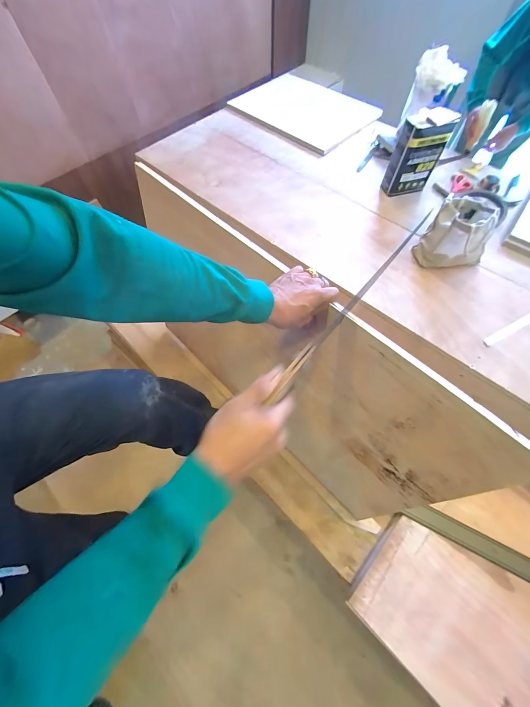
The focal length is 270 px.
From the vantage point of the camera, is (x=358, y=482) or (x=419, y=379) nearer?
(x=419, y=379)

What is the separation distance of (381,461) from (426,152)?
1123mm

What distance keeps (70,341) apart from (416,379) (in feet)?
5.620

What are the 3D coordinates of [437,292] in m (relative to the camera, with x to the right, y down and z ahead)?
(0.582, -0.206, 0.900)

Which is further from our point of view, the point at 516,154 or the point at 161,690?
the point at 516,154

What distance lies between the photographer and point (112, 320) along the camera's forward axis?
292 millimetres

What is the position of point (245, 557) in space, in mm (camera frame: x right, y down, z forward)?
(-75, 801, 1048)

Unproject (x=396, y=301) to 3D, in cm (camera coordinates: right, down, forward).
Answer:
(43.2, -17.1, 87.7)

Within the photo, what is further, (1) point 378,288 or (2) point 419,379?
(1) point 378,288

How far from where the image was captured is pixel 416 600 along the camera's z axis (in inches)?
28.46

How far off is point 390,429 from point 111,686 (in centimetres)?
128.1

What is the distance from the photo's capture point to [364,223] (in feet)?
3.434

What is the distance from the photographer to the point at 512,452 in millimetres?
381

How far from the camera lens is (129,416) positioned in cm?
48.6

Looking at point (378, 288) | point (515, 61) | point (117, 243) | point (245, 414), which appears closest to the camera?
point (117, 243)

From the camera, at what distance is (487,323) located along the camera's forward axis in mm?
851

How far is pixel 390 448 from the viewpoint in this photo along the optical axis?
21.93 inches

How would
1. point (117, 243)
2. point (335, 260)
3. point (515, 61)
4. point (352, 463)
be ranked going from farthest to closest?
point (515, 61) → point (335, 260) → point (352, 463) → point (117, 243)

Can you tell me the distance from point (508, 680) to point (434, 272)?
1.128 metres

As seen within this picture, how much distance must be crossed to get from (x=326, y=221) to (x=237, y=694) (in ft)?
5.636

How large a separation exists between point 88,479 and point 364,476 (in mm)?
1249

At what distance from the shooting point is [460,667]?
2.209 ft

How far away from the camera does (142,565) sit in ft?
0.795
